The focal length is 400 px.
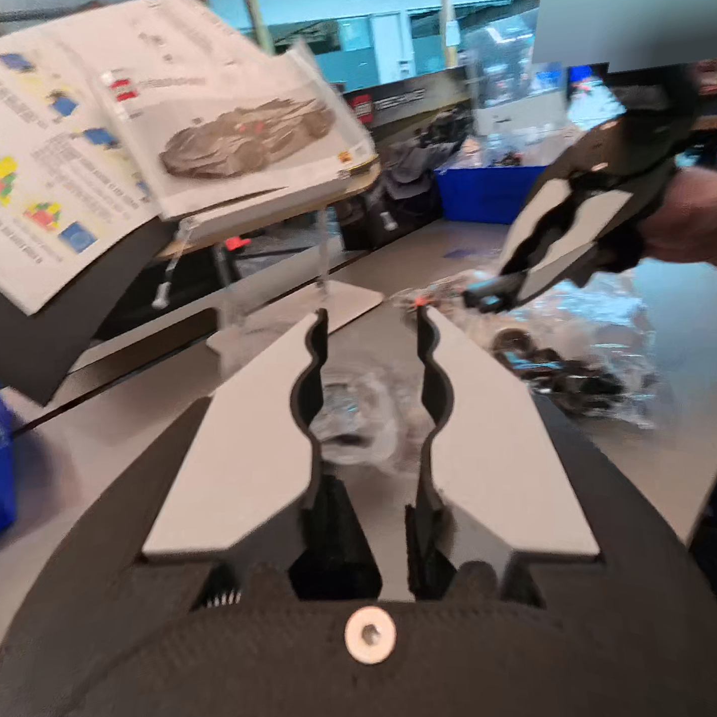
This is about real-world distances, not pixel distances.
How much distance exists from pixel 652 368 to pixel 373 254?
21.22 inches

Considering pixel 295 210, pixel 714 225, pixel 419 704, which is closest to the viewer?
pixel 419 704

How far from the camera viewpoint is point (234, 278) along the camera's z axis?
1512mm

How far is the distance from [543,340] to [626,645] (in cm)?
39.4

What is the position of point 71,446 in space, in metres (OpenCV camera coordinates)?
(-0.311, 0.095, 0.453)

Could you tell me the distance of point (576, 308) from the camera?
44.6cm

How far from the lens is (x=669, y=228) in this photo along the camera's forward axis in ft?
0.968

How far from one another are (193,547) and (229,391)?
39 millimetres

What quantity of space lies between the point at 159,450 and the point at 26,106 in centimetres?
56.6

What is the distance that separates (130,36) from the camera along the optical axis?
51.2cm

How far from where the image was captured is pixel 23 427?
510 millimetres

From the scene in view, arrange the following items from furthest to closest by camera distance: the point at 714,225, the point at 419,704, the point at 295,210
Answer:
the point at 295,210 → the point at 714,225 → the point at 419,704

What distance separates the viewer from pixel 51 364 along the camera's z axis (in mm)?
398

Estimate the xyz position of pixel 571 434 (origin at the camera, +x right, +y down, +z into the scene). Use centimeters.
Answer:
(4.4, 1.5, 8.1)

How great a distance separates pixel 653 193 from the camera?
0.257 meters

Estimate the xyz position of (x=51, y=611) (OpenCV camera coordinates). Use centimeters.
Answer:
(-4.2, 3.4, 5.7)

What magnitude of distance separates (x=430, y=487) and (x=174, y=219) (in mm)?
438

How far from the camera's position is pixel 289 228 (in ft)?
13.576

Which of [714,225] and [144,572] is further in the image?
[714,225]

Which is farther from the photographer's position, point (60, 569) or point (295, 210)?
point (295, 210)

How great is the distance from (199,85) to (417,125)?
1.375 feet

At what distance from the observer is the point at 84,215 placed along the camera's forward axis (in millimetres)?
423
